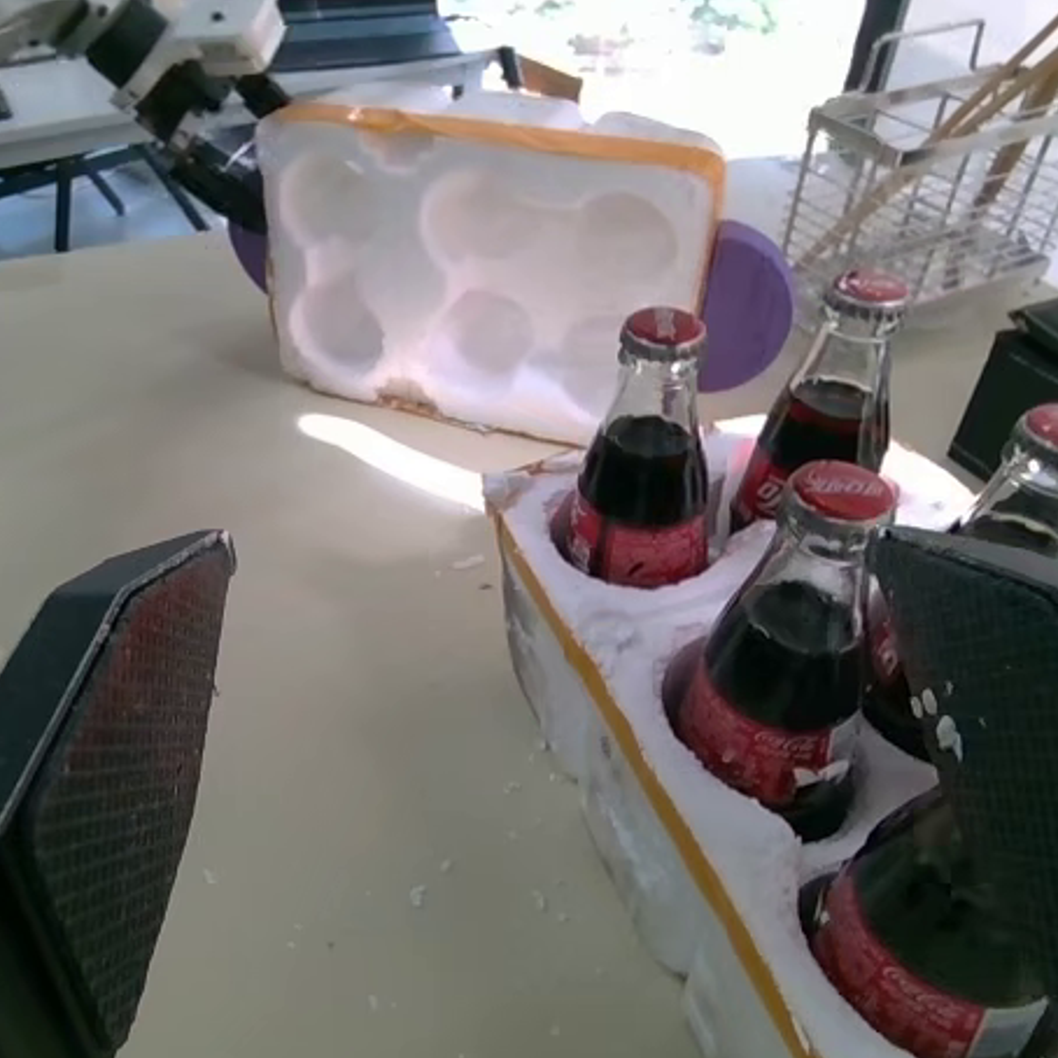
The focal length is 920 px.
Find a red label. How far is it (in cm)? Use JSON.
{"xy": [763, 760], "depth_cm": 26.5}
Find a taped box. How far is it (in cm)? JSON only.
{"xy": [711, 870], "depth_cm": 24.7}
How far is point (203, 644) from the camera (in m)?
0.091
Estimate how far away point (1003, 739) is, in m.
0.076
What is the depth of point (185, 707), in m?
0.085
